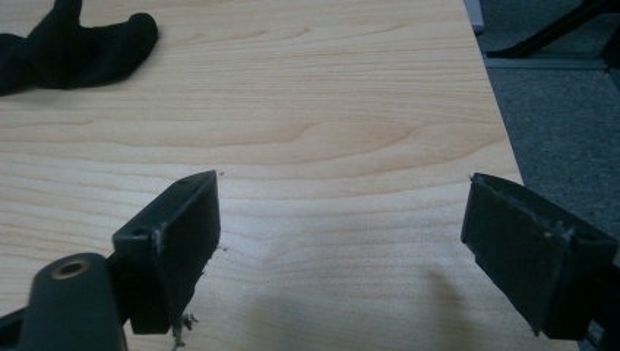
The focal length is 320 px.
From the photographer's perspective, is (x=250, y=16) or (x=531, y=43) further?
(x=531, y=43)

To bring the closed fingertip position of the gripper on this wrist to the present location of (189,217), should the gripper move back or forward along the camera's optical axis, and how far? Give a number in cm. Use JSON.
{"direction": "back", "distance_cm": 3.6}

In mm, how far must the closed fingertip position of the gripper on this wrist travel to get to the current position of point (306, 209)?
26

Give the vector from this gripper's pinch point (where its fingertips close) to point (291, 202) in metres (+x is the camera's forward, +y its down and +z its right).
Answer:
(0.026, 0.003, -0.016)

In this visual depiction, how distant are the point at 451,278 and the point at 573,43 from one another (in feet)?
4.863

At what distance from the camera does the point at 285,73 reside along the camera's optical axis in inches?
7.67

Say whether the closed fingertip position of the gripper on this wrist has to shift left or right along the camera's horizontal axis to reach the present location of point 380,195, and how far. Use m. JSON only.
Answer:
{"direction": "right", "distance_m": 0.022}

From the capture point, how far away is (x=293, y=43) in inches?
8.47

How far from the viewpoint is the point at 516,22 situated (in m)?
1.204

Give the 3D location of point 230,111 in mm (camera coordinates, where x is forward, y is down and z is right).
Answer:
(179, -36, -44)

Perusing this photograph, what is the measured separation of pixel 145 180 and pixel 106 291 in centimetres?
11.3

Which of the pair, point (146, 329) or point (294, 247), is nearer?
point (146, 329)

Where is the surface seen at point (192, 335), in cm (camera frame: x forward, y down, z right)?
(11.0, 5.6, -4.1)

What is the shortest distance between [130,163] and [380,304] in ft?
0.458

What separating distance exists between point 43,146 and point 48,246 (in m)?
0.074

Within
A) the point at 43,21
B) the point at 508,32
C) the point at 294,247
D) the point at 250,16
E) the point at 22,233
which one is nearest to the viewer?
the point at 294,247

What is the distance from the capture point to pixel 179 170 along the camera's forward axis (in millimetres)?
157

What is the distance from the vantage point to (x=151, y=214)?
7.1 cm

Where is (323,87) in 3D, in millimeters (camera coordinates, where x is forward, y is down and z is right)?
(183, -52, 9)

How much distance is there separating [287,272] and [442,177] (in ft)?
0.253

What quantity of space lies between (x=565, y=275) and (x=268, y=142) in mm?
128

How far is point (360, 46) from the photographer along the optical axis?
0.204m

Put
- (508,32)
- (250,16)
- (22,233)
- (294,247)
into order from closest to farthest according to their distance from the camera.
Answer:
(294,247)
(22,233)
(250,16)
(508,32)

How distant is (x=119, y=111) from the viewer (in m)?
0.193

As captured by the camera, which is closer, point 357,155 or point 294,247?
point 294,247

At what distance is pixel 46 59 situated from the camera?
0.192m

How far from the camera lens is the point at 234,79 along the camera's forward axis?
198 millimetres
